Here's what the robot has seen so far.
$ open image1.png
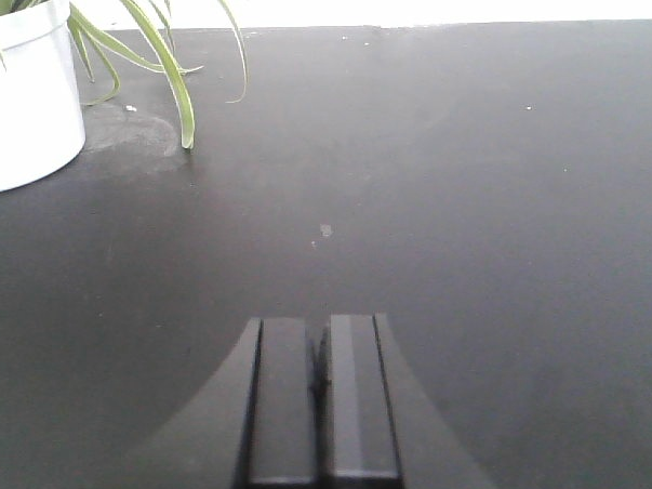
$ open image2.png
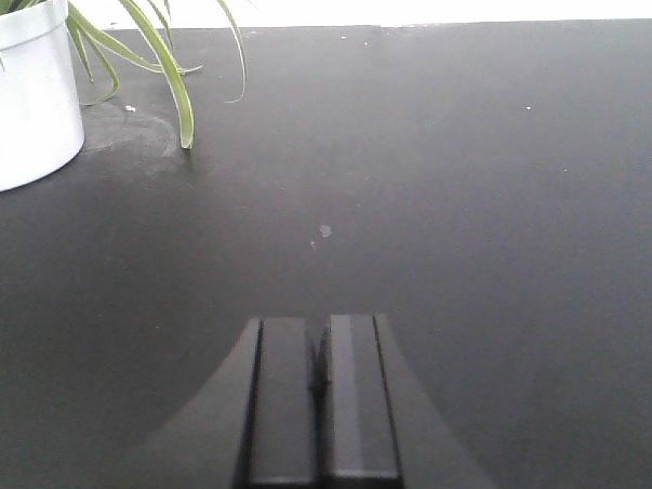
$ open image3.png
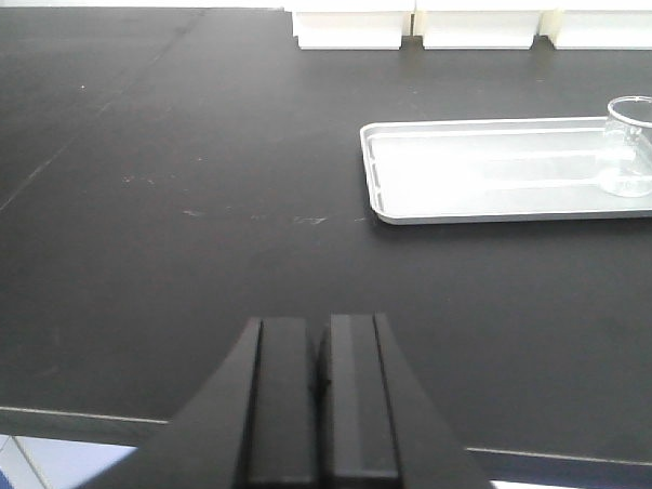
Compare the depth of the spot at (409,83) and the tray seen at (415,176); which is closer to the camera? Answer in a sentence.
The nearer one is the tray seen at (415,176).

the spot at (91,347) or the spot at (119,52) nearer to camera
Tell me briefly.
The spot at (91,347), by the look of it.

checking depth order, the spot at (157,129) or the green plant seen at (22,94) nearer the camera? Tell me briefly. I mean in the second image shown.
The green plant seen at (22,94), it seems.

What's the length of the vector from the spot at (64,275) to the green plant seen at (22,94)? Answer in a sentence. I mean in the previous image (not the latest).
I get 14.9 centimetres.

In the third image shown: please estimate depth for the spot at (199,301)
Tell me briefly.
Looks like 32.1 centimetres.

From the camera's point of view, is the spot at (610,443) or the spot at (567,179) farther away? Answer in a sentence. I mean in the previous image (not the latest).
The more distant is the spot at (567,179).

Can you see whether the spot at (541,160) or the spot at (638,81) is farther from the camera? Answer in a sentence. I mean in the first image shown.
The spot at (638,81), it's more distant.

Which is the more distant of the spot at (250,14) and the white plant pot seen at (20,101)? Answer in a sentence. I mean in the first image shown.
The spot at (250,14) is further away.

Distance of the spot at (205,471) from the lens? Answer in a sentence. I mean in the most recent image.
I'd estimate 6.9 centimetres.

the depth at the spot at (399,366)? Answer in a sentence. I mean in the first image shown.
It's about 10.1 centimetres away.

